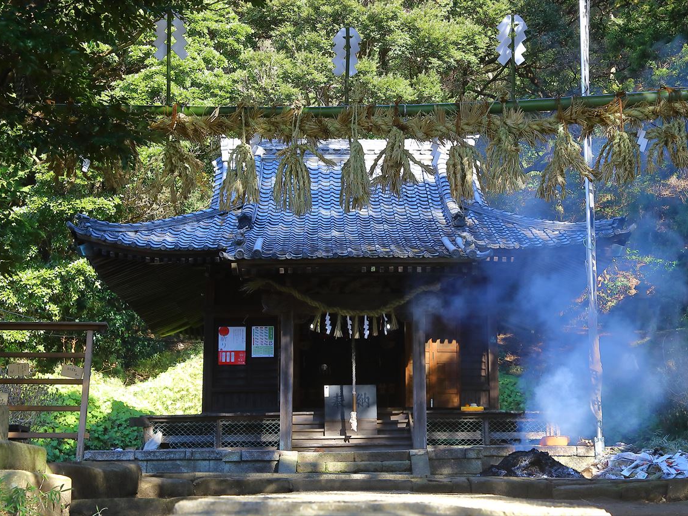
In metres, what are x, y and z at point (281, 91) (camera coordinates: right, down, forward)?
(-1.97, -5.27, 24.82)

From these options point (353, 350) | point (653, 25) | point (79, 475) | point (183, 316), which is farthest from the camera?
point (653, 25)

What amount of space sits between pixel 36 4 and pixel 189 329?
1293 centimetres

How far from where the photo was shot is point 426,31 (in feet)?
87.3

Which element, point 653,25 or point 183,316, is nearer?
point 183,316

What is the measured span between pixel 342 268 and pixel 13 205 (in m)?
4.81

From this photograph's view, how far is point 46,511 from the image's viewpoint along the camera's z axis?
5.12 meters

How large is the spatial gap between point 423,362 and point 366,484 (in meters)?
3.82

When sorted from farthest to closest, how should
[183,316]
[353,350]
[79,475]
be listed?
[183,316] > [353,350] > [79,475]

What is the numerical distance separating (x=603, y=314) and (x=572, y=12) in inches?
478

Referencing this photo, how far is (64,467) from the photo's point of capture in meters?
6.11

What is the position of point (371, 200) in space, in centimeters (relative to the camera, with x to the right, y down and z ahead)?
(51, -108, 1474)

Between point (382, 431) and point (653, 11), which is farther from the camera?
point (653, 11)

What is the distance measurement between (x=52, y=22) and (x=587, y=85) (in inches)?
380

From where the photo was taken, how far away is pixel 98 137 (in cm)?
650

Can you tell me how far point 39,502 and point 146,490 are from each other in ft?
6.72

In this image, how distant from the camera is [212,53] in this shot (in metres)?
24.3

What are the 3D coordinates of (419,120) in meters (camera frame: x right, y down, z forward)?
(0.60, -1.10, 6.28)

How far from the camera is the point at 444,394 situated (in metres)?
13.9

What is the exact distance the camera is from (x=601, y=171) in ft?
21.5

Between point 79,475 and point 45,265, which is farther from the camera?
point 45,265

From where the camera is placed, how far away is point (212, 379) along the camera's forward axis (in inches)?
545

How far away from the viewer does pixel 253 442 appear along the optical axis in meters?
12.8
